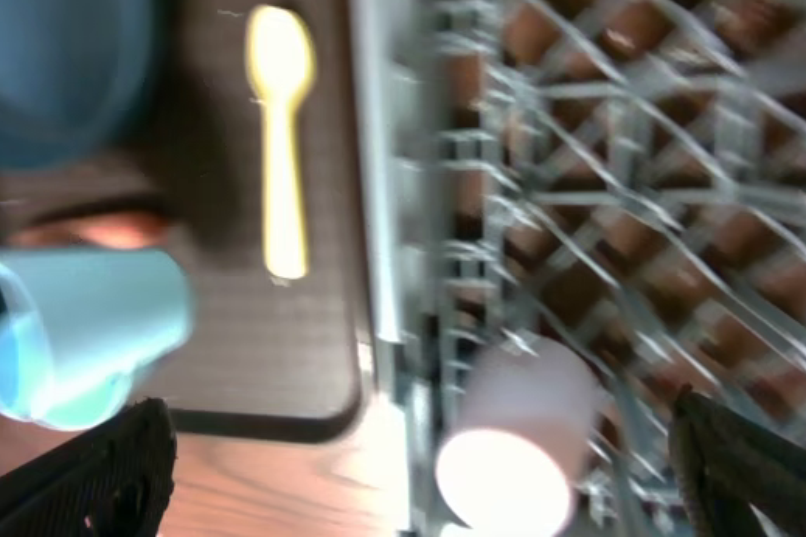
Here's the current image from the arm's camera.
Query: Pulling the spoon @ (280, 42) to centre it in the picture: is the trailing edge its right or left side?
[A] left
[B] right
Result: [A]
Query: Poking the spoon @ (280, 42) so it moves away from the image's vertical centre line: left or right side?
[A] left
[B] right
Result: [B]
